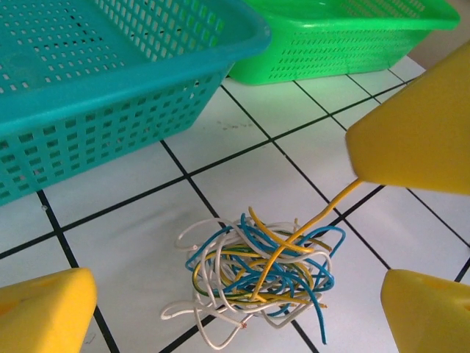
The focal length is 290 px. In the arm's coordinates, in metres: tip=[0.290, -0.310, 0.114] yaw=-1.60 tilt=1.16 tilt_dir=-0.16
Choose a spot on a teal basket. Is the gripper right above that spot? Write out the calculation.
Teal basket: at (110, 95)
Going straight down, the gripper lands at: (188, 341)
Gap right in the picture ≈ -0.059 m
Gap up in the picture ≈ 0.076 m
Picture right, in the arm's axes = (cos(yaw), sin(yaw)) = (cos(-1.60), sin(-1.60)) = (-0.029, -1.000)
Picture up, in the arm's axes = (-sin(yaw), cos(yaw)) = (1.000, -0.029)
Move = gap right × picture right + gap up × picture up = -0.059 × (-0.029, -1.000) + 0.076 × (1.000, -0.029) = (0.078, 0.057) m
Target = tip + move = (0.290, -0.310) + (0.078, 0.057) = (0.368, -0.253) m
Length of the move = √(0.078² + 0.057²) = 0.097 m
Lined up (within 0.02 m)? 0.097 ≥ 0.02, so no
